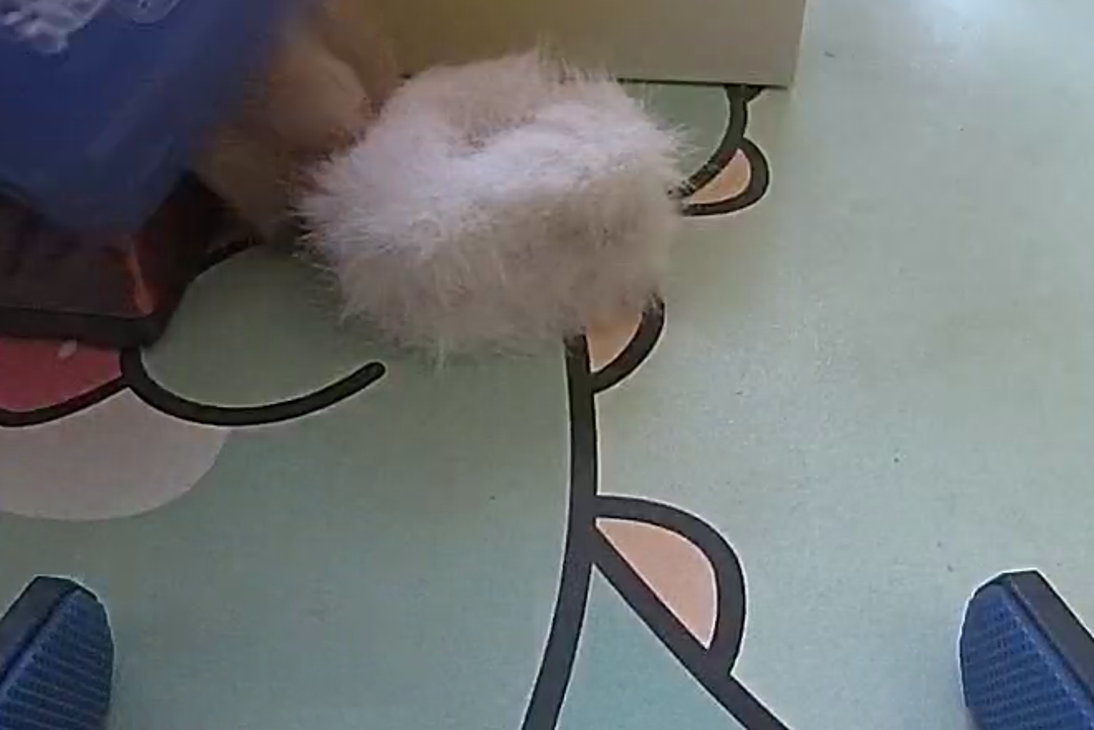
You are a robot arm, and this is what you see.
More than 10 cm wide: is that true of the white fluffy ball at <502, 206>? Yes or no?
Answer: no
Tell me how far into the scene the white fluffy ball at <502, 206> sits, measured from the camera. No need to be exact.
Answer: 14 cm
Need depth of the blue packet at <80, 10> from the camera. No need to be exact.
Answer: 12 cm
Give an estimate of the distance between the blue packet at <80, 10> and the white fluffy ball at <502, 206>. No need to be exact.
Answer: 6 cm
